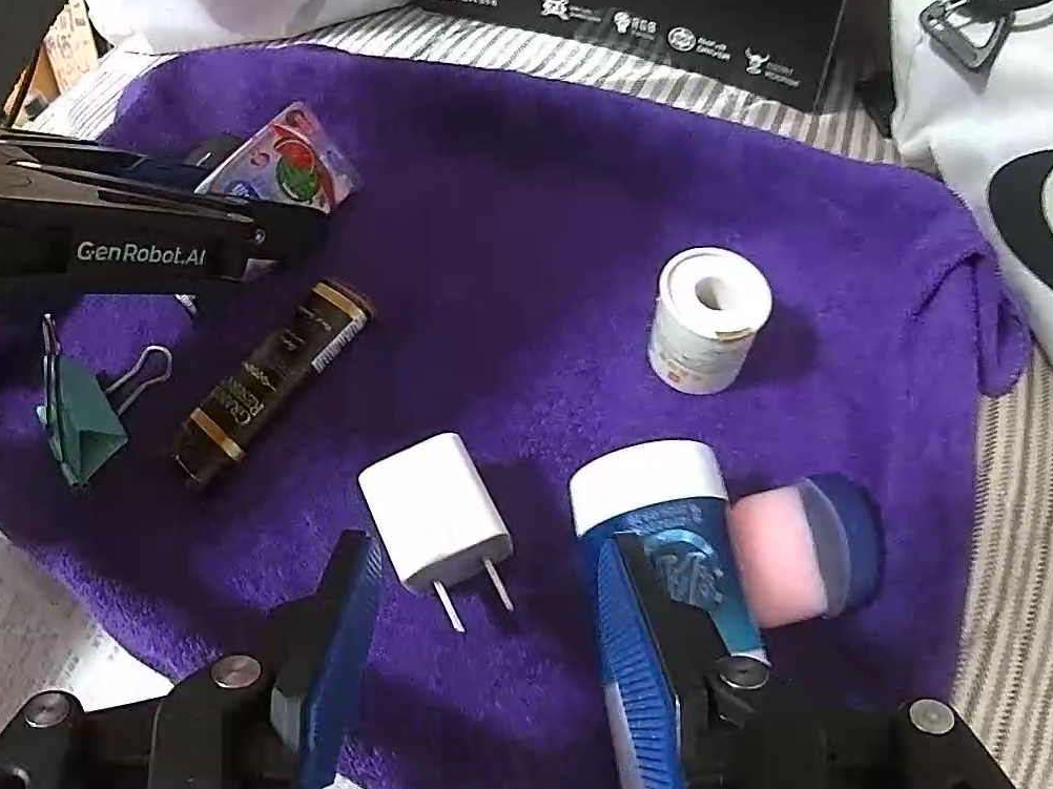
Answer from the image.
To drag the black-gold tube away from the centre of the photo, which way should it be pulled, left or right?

left

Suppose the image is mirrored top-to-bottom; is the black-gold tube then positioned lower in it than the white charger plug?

yes

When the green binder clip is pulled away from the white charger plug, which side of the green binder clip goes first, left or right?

left

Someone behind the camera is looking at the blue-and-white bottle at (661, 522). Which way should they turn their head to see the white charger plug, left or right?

left

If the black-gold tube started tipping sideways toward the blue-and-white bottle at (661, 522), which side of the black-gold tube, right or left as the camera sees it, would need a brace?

right

